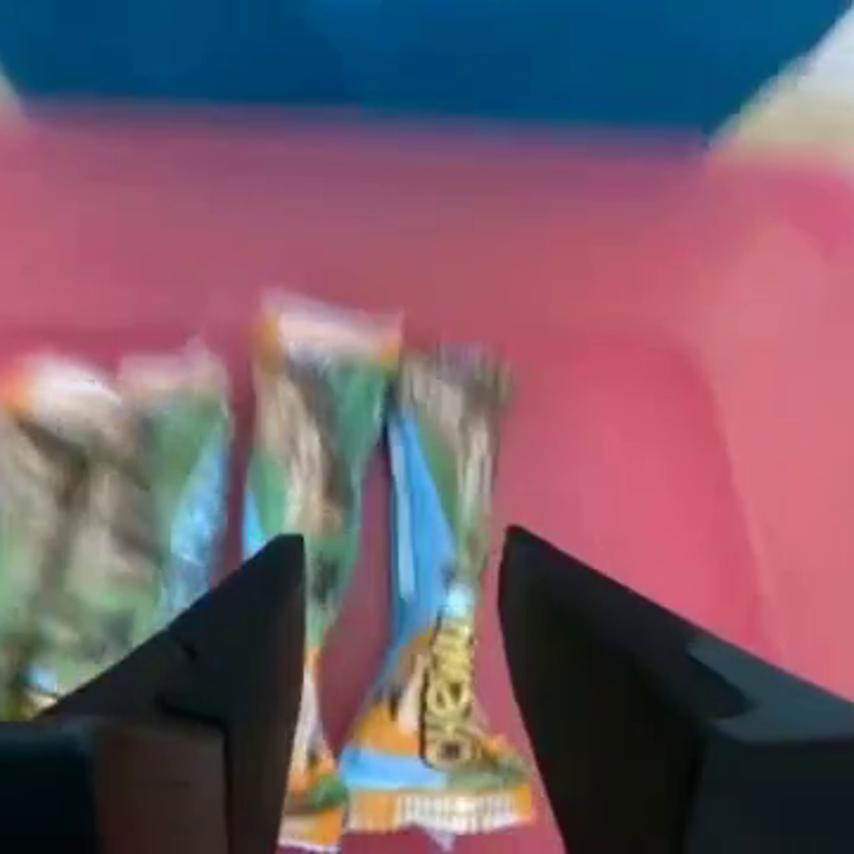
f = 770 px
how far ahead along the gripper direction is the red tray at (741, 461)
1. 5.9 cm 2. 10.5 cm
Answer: 2
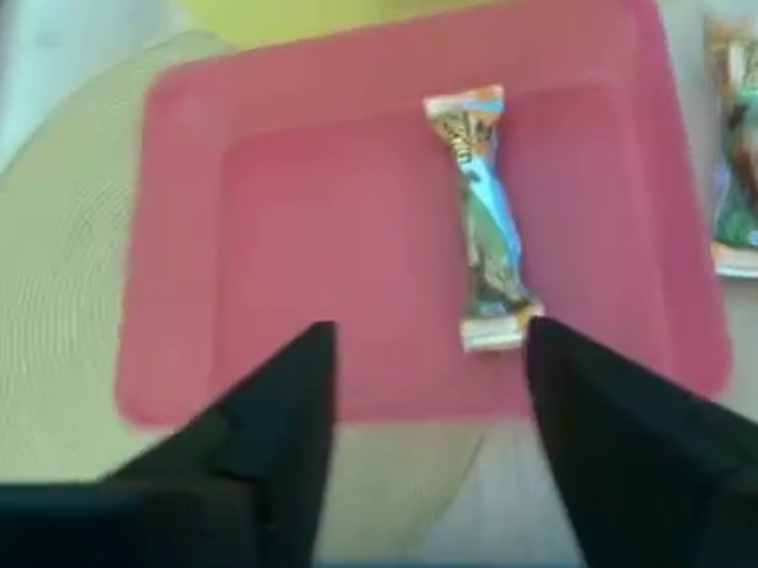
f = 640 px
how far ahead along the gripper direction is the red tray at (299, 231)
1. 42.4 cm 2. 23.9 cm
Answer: 2
